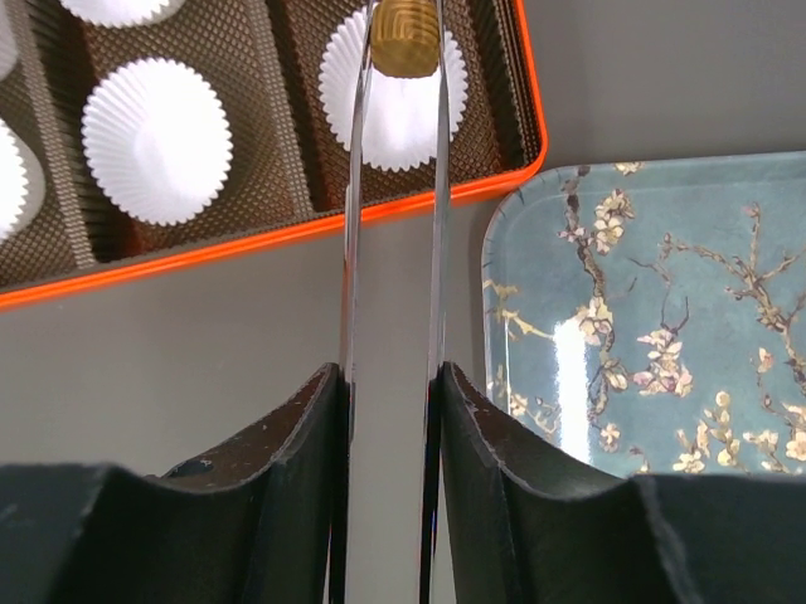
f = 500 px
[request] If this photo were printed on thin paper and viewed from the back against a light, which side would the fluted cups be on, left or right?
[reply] Right.
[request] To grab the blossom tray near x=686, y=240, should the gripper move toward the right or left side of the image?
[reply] Right.
